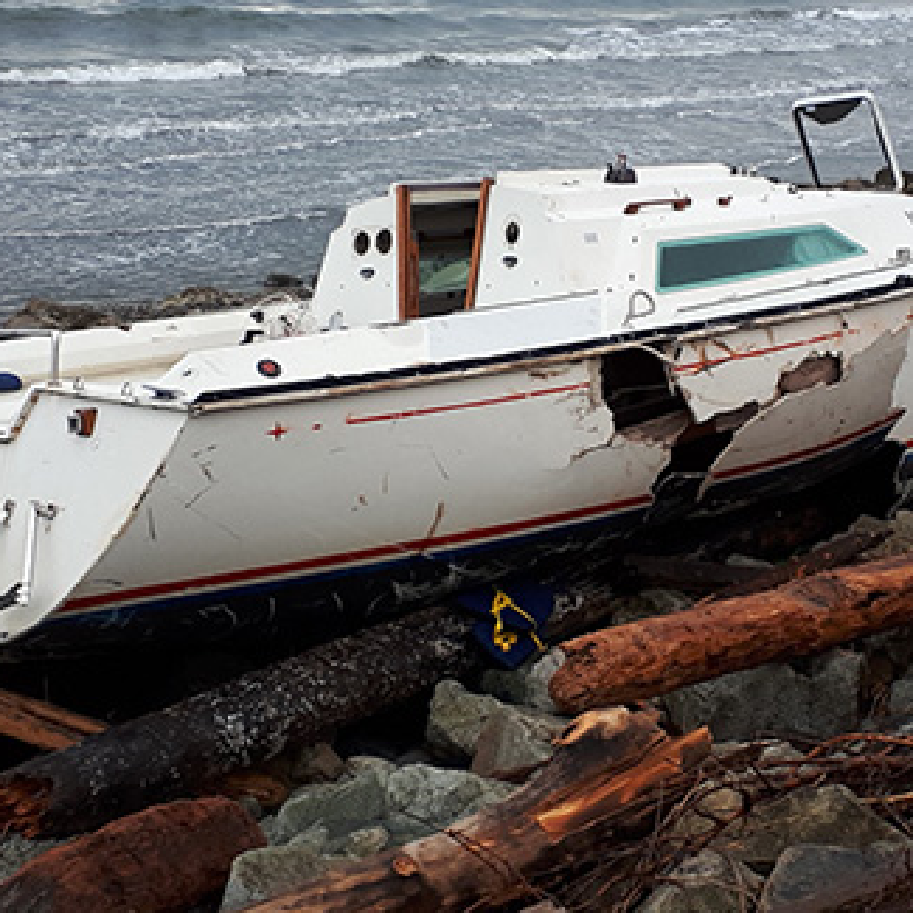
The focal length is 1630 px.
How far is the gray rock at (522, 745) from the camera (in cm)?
642.6
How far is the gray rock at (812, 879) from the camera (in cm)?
440.6
